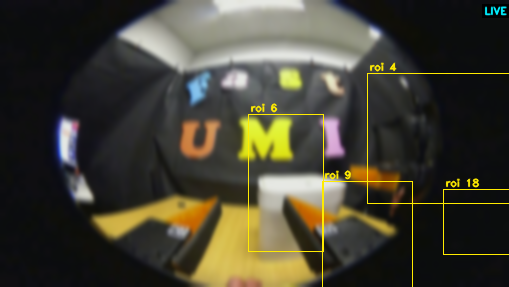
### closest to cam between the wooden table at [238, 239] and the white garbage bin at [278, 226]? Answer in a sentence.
It looks like the white garbage bin is nearer.

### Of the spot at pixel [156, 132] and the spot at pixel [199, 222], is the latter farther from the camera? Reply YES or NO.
NO

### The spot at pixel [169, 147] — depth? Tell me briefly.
Depth: 77.7 cm.

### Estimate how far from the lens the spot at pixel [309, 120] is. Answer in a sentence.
It's about 77.0 cm away.

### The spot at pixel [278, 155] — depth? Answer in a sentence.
That's 74.6 cm.

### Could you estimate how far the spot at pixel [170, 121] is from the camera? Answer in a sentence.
It's 81.7 cm away.

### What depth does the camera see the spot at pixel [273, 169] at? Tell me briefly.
Looks like 73.7 cm.

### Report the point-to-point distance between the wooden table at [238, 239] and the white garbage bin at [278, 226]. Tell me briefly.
roughly 28.4 cm

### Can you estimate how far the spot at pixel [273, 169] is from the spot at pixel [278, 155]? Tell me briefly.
Just about 9.9 cm.

